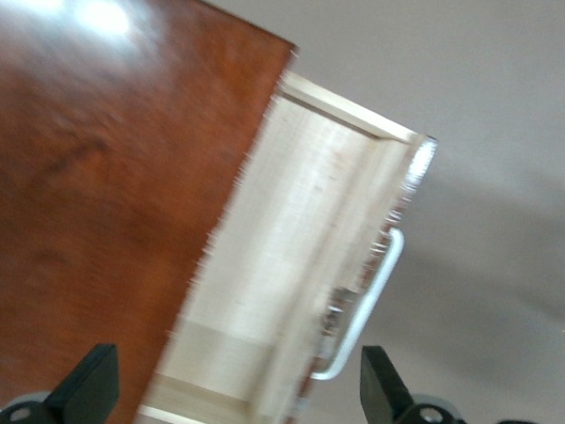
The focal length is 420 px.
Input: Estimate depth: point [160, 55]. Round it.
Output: Approximately 27 cm.
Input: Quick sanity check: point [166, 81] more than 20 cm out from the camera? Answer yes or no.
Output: Yes.
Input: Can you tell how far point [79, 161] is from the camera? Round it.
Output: It's roughly 28 cm from the lens.
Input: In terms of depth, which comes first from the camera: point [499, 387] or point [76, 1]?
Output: Point [76, 1] is nearer.
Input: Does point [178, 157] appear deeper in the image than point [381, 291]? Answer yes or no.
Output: No.
